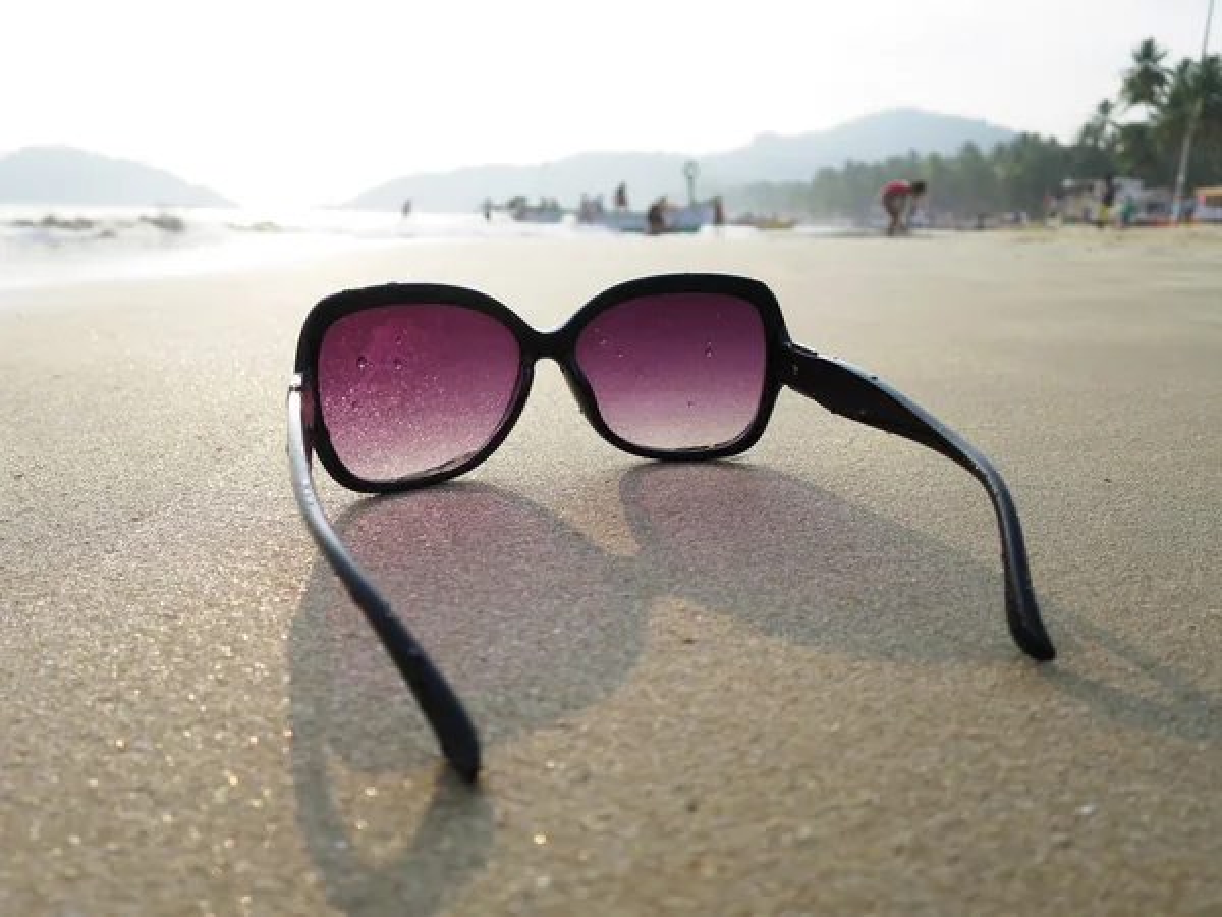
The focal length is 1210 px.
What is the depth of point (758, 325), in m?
0.37
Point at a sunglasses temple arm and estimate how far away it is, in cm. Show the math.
Position in the image: (379, 612)
Endpoints: (290, 392), (473, 779)
Size in the image = sqrt((473 - 290)**2 + (779 - 392)**2) = 428 px
Real size ~ 7.4 cm
Depth = focal length * real size / size in the image = 1210 * 7.4 / 428 = 20.9 cm
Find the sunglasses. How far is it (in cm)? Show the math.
Position in the image: (624, 384)
Endpoints: (294, 414), (984, 457)
Size in the image = sqrt((984 - 294)**2 + (457 - 414)**2) = 691 px
Real size ~ 20.3 cm
Depth = focal length * real size / size in the image = 1210 * 20.3 / 691 = 35.5 cm
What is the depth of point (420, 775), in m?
0.21
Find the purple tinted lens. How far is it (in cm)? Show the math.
Position in the image: (414, 388)
Endpoints: (322, 416), (520, 353)
Size in the image = sqrt((520 - 322)**2 + (416 - 353)**2) = 208 px
Real size ~ 5.9 cm
Depth = focal length * real size / size in the image = 1210 * 5.9 / 208 = 34.3 cm
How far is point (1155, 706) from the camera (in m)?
0.23
